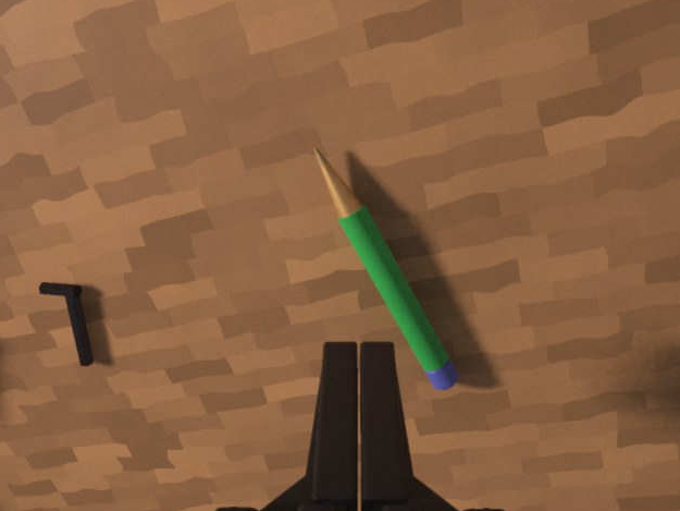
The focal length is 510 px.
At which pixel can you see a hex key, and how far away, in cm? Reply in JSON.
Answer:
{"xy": [74, 316], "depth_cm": 19.3}

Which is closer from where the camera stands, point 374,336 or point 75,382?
point 374,336

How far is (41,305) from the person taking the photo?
0.199 meters

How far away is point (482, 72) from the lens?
0.145 meters

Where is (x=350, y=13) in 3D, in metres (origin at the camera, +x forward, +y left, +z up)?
(0.145, -0.003, 0.067)

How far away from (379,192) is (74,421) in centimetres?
16.5

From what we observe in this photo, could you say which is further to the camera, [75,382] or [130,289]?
[75,382]

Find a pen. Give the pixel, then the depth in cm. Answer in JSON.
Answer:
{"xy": [388, 279], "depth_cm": 16.2}

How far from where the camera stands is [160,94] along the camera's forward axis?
6.36 inches

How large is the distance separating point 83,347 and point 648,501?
22.3 cm

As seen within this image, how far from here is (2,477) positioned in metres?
0.240

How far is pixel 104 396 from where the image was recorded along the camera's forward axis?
0.693 feet

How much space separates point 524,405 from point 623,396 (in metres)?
0.033

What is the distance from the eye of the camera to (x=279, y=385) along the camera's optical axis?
7.70 inches

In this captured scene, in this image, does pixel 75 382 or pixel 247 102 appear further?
pixel 75 382

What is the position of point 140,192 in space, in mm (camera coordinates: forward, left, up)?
(175, 67, 21)

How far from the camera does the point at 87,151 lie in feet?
0.566

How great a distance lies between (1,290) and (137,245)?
0.208 feet

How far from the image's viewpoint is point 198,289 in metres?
0.185
